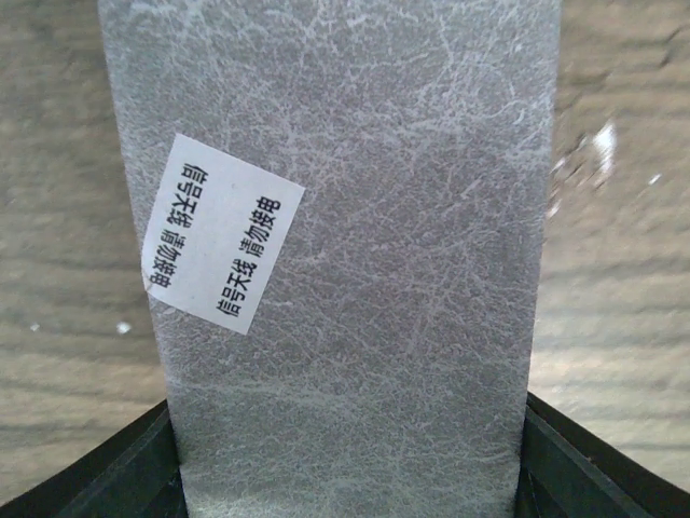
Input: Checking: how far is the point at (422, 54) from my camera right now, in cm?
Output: 5.8cm
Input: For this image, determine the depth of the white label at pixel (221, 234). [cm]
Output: 6.4cm
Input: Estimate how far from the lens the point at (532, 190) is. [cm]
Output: 6.3cm
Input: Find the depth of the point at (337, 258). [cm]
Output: 6.5cm
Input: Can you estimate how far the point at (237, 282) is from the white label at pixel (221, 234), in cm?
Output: 0.8cm
